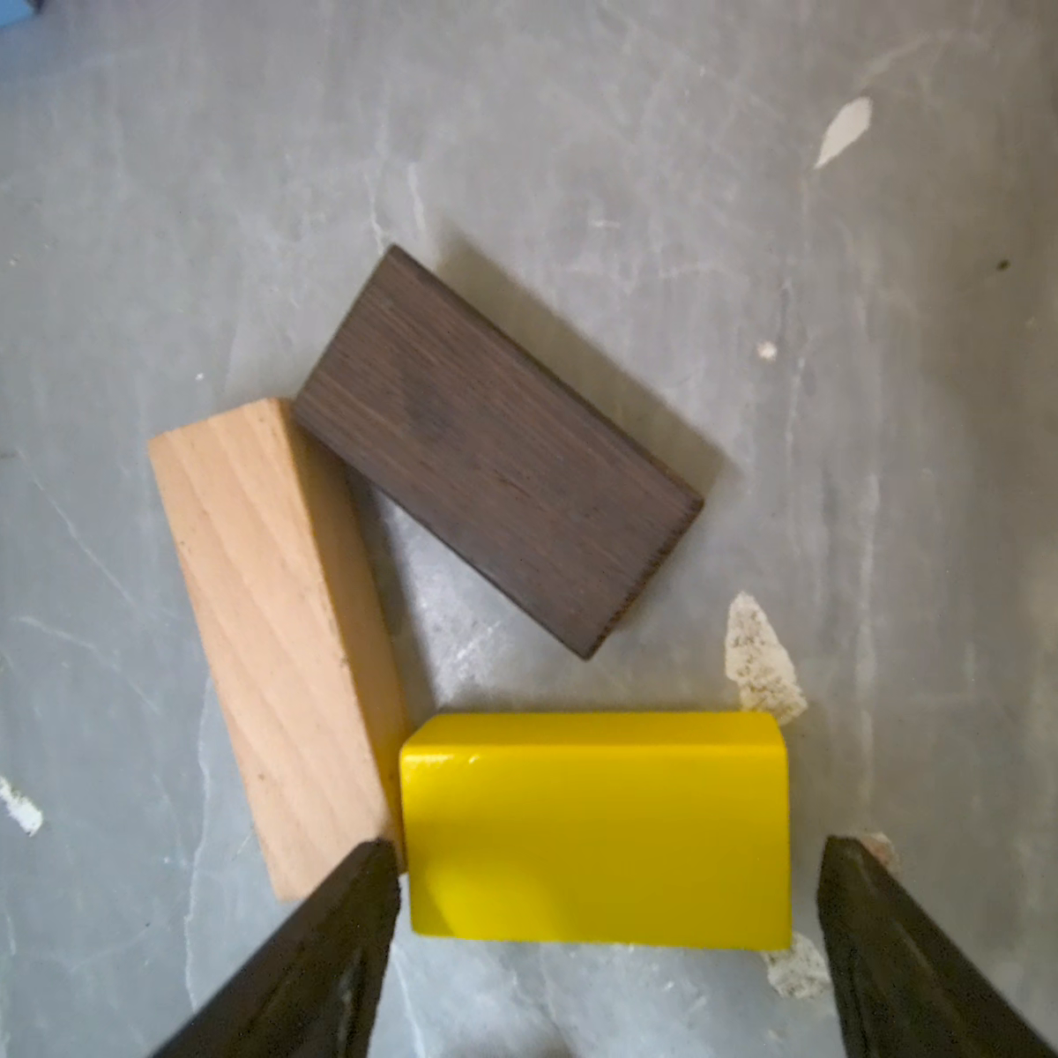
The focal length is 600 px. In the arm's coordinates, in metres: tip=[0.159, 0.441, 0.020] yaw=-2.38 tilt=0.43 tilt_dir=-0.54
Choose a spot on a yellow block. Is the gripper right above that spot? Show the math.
Yellow block: at (581, 824)
Spot straight below the gripper: (600, 872)
Gap right in the picture: about -0.002 m
Gap up in the picture: about 0.009 m
Picture right, in the arm's axes = (cos(yaw), sin(yaw)) = (cos(-2.38), sin(-2.38)) = (-0.724, -0.690)
Picture up, in the arm's axes = (-sin(yaw), cos(yaw)) = (0.690, -0.724)
Move = gap right * picture right + gap up * picture up = -0.002 * (-0.724, -0.690) + 0.009 * (0.690, -0.724) = (0.008, -0.005) m
Target = tip + move = (0.159, 0.441) + (0.008, -0.005) = (0.167, 0.436) m
Distance to move = sqrt(0.008^2 + (-0.005)^2) = 0.009 m
Lined up (within 0.02 m)? 0.009 < 0.02, so yes
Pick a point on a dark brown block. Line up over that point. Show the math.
Dark brown block: at (563, 512)
Spot straight below the gripper: (600, 872)
Gap right in the picture: about -0.005 m
Gap up in the picture: about 0.054 m
Picture right, in the arm's axes = (cos(yaw), sin(yaw)) = (cos(-2.38), sin(-2.38)) = (-0.724, -0.690)
Picture up, in the arm's axes = (-sin(yaw), cos(yaw)) = (0.690, -0.724)
Move = gap right * picture right + gap up * picture up = -0.005 * (-0.724, -0.690) + 0.054 * (0.690, -0.724) = (0.041, -0.036) m
Target = tip + move = (0.159, 0.441) + (0.041, -0.036) = (0.200, 0.405) m
Distance to move = sqrt(0.041^2 + (-0.036)^2) = 0.055 m
Lined up before the move (within 0.02 m)? 0.055 >= 0.02, so no
